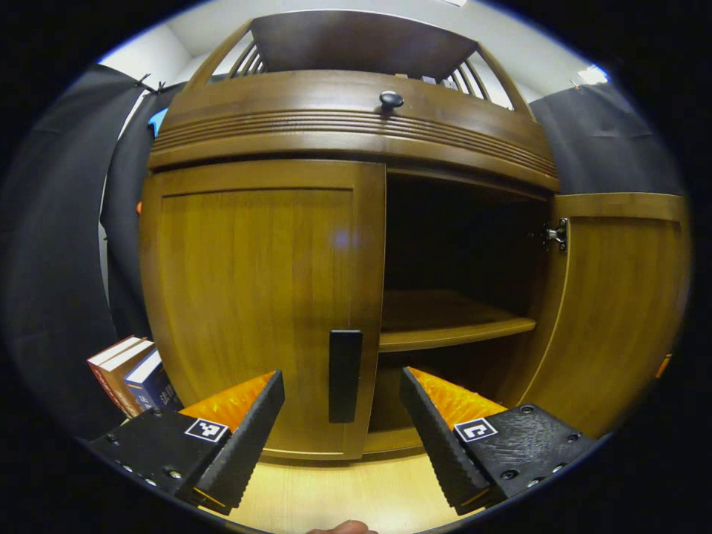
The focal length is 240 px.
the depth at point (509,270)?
Point (509,270) sits 36.5 cm from the camera.
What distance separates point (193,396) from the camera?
The camera's distance to point (193,396) comes out to 22.5 cm.
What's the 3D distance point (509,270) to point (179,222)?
The estimated distance from point (179,222) to point (509,270) is 49.2 cm.
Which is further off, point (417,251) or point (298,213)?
Looking at point (417,251) and point (298,213), the one further back is point (417,251).
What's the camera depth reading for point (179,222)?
The camera sees point (179,222) at a depth of 18.8 cm.
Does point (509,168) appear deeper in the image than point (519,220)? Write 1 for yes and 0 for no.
0
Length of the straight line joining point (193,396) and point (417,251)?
Measured in 3D, the distance from point (193,396) to point (417,251) is 55.7 cm.
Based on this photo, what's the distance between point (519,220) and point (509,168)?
The actual distance between point (519,220) and point (509,168) is close to 14.5 cm.
